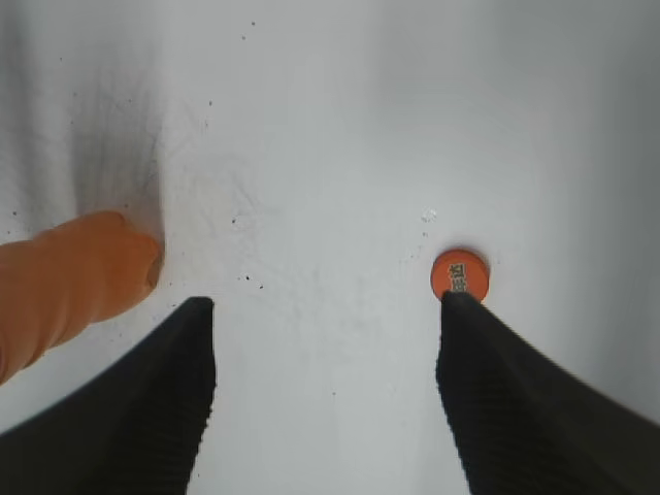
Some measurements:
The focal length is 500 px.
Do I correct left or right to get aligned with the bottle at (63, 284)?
left
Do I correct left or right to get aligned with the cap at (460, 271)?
right
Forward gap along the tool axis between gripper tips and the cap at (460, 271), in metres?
0.121 metres
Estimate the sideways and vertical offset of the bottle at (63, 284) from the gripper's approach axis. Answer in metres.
left 0.123 metres; down 0.051 metres
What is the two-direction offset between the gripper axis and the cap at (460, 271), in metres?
right 0.069 metres; down 0.052 metres
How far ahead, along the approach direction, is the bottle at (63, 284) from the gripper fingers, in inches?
4.4 inches
